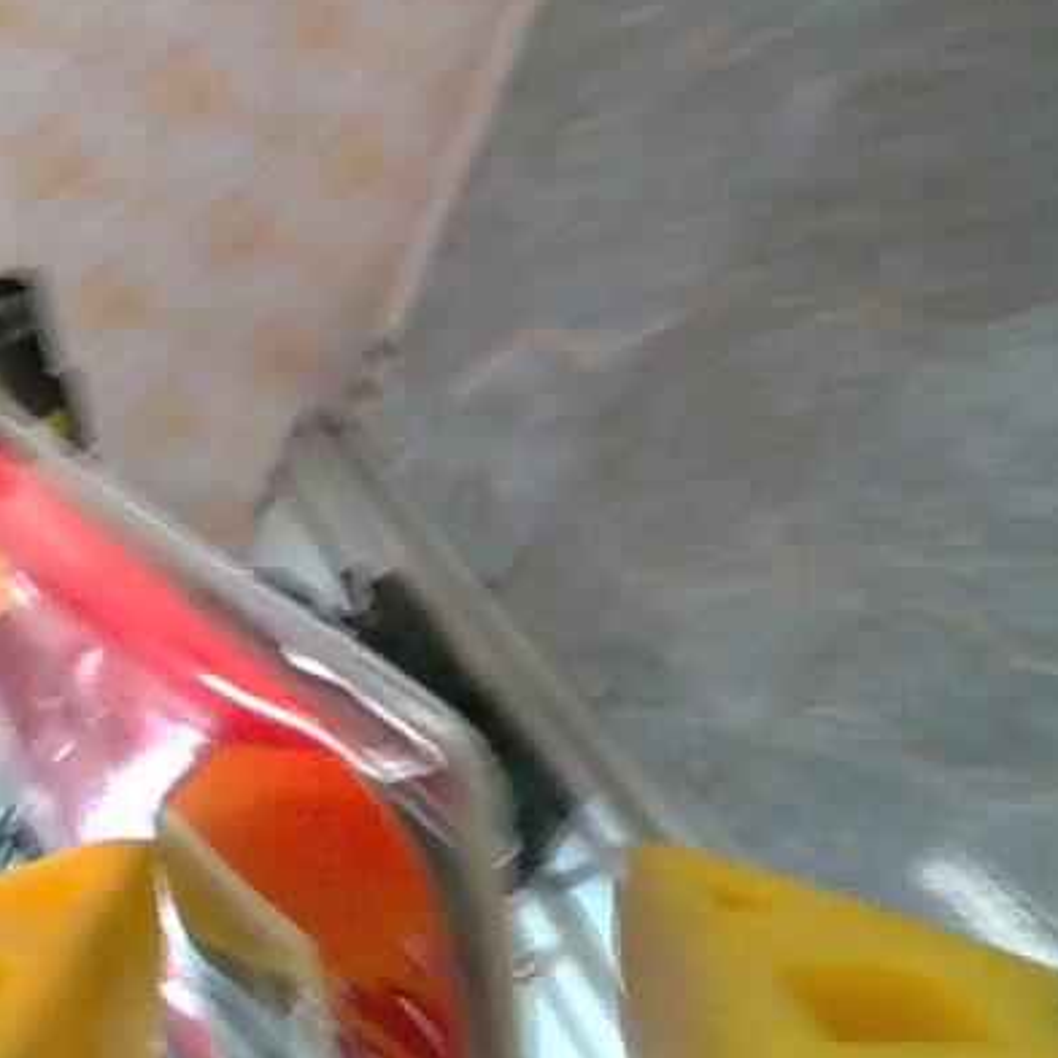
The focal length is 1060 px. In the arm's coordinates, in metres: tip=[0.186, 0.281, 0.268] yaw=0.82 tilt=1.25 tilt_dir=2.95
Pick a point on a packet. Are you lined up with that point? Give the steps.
Packet: pixel (290, 800)
Spot straight below the gripper: (398, 890)
Error right in the image ≈ 0.016 m (measured parallel to the ground, though from here the point appears left of the landing spot)
Error up in the image ≈ 0.003 m
Image right, in the arm's axes = (cos(yaw), sin(yaw)) = (cos(0.82), sin(0.82)) = (0.682, 0.731)
Image up, in the arm's axes = (-sin(yaw), cos(yaw)) = (-0.731, 0.682)
Move = error right × image right + error up × image up = 0.016 × (0.682, 0.731) + 0.003 × (-0.731, 0.682) = (0.009, 0.014) m
New position = tip + move = (0.186, 0.281) + (0.009, 0.014) = (0.195, 0.295) m
Distance to move = √(0.009² + 0.014²) = 0.017 m
Lined up (within 0.02 m)? 0.017 < 0.02, so yes
